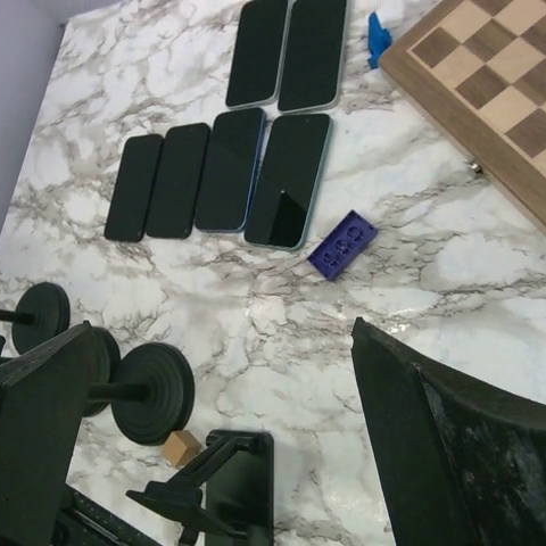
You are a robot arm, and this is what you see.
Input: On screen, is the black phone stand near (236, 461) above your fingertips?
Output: No.
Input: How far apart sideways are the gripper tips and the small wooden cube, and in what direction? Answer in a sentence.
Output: The TCP must translate sideways to align with the small wooden cube, by 2.0 inches left.
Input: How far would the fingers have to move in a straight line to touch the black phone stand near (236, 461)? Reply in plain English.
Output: Distance from the fingertips to the black phone stand near (236, 461): 12.3 inches.
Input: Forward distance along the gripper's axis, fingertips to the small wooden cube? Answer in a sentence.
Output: For the fingertips to be even with the small wooden cube, the arm must advance 2.8 inches.
